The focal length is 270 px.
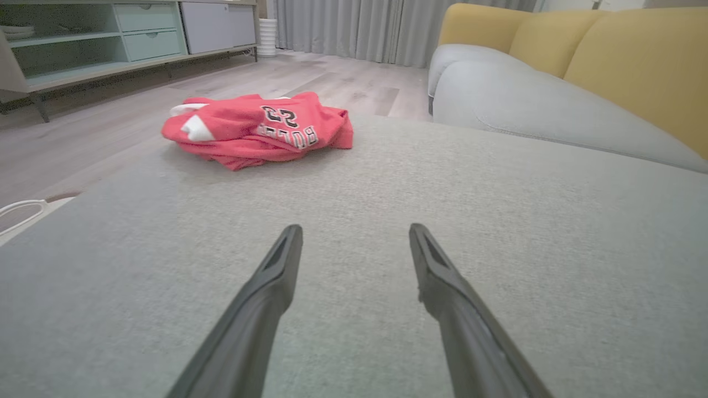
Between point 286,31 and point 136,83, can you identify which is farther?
point 286,31

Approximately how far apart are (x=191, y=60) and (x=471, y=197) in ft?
9.358

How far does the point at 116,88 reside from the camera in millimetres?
1640

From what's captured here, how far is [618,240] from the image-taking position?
0.686 feet

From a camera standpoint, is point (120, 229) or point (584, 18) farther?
point (584, 18)

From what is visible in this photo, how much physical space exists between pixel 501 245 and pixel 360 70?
2.978 meters

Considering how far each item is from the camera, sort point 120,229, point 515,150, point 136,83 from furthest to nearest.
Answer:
point 136,83, point 515,150, point 120,229

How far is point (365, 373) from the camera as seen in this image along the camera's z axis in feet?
0.448

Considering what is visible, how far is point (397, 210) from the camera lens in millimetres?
224

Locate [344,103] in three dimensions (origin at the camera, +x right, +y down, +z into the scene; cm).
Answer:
(-5.9, -71.4, 177.3)

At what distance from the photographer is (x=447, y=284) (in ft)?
0.261

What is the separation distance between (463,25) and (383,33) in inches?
46.38

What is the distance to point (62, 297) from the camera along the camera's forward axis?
0.512 ft

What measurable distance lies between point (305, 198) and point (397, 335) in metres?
0.131

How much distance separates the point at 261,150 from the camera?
25.3cm

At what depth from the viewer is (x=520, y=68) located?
116.1 centimetres

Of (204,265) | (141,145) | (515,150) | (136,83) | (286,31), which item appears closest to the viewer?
(204,265)

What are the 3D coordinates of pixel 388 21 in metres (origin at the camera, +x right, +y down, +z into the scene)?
(0.397, -2.225, 3.106)

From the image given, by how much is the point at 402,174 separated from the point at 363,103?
1692 millimetres

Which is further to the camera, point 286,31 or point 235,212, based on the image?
point 286,31

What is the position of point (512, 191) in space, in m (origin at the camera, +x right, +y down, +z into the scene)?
(0.149, -0.019, 0.254)

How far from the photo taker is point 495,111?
630 mm
